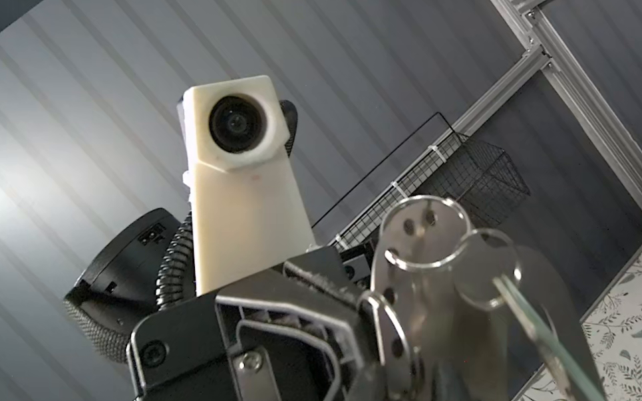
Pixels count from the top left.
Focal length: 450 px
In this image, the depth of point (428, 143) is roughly 75 centimeters.
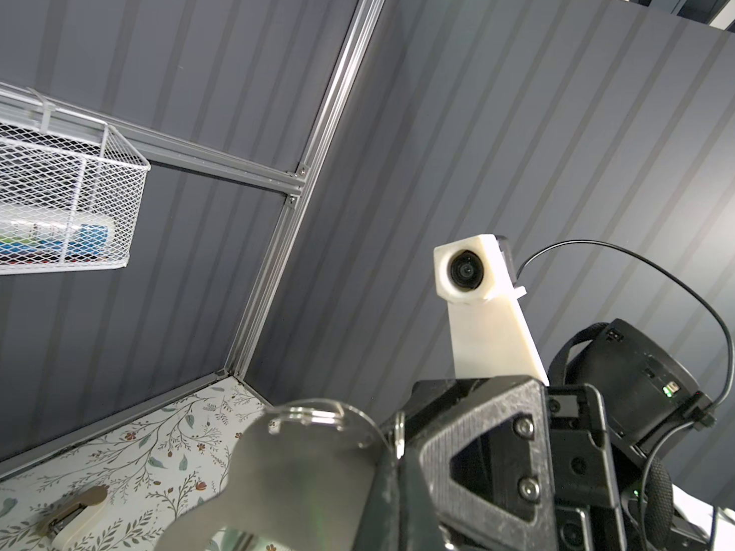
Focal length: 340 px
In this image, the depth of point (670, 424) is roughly 17 centimeters.
